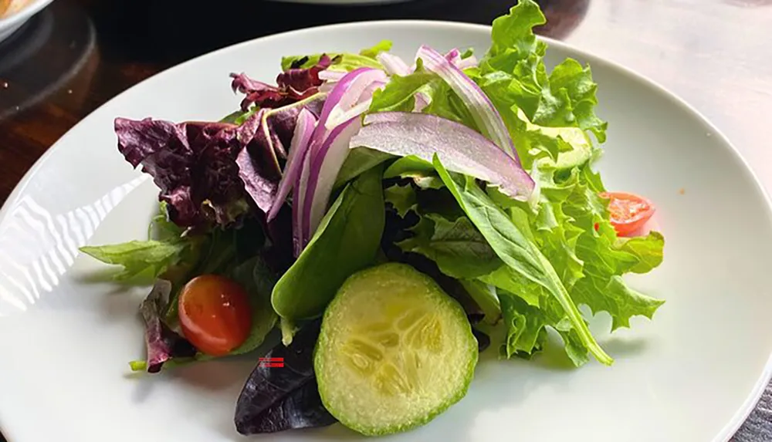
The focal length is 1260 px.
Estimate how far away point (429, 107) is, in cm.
36.3
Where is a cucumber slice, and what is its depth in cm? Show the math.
Pixel: (392, 350)
Opposite edges: (364, 433), (418, 271)
Size in the image = sqrt((418 - 364)^2 + (433 - 271)^2) = 171 px
Actual size ≈ 4.7 cm
Distance = focal length * actual size / size in the image = 1260 * 4.7 / 171 = 34.6 cm
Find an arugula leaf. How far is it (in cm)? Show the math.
Pixel: (518, 252)
Opposite edges: (435, 156), (612, 362)
Size in the image = sqrt((612 - 435)^2 + (362 - 156)^2) = 272 px
Actual size ≈ 7.3 cm
Distance = focal length * actual size / size in the image = 1260 * 7.3 / 272 = 33.8 cm
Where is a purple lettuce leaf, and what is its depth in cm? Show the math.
Pixel: (214, 163)
Opposite edges: (133, 166), (285, 155)
Size in the image = sqrt((285 - 133)^2 + (166 - 155)^2) = 152 px
Actual size ≈ 4.6 cm
Distance = focal length * actual size / size in the image = 1260 * 4.6 / 152 = 38.1 cm
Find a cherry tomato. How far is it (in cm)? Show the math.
Pixel: (215, 314)
Opposite edges: (201, 275), (228, 352)
Size in the image = sqrt((228 - 201)^2 + (352 - 275)^2) = 82 px
Actual size ≈ 2.4 cm
Distance = focal length * actual size / size in the image = 1260 * 2.4 / 82 = 36.9 cm
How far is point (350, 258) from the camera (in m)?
0.36
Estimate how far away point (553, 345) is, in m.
0.37
